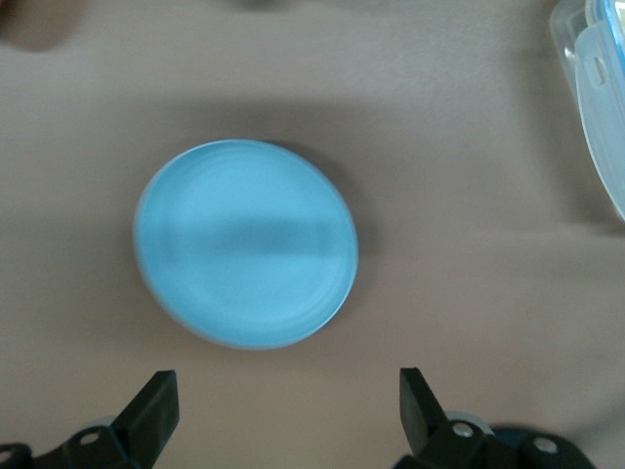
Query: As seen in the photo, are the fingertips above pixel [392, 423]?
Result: Yes.
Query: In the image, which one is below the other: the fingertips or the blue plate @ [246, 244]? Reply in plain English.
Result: The fingertips appear below the blue plate @ [246, 244] in the image.
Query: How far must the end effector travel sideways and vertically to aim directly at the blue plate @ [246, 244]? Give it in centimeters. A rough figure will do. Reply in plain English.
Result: Adjust 5 centimetres left and 3 centimetres up.
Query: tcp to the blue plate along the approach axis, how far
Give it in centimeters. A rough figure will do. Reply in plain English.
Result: Still 20 centimetres.
